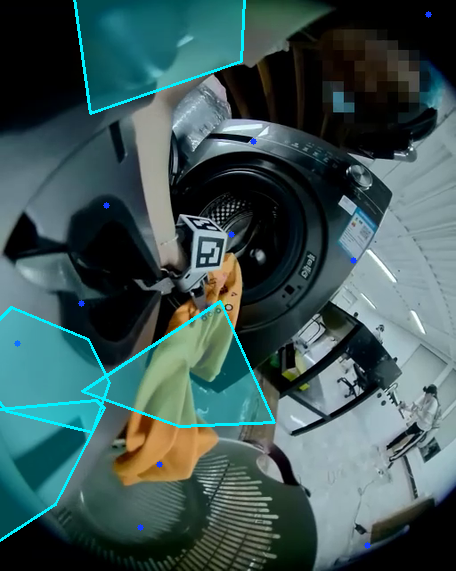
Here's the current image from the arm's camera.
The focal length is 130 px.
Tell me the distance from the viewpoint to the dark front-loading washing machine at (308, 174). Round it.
About 0.22 m.

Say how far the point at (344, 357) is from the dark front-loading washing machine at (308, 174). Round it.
Best guess: 4.34 m.

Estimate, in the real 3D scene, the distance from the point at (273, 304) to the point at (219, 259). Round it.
~0.17 m

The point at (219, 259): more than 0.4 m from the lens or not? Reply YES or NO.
NO

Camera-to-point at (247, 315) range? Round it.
That's 0.33 m.

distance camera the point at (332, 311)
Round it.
Roughly 0.77 m.

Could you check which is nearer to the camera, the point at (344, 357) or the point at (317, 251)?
Going with the point at (317, 251).

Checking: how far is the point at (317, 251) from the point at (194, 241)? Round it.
My estimate is 0.25 m.

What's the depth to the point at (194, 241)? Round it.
The point at (194, 241) sits about 0.19 m away.

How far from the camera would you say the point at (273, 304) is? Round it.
0.30 m.

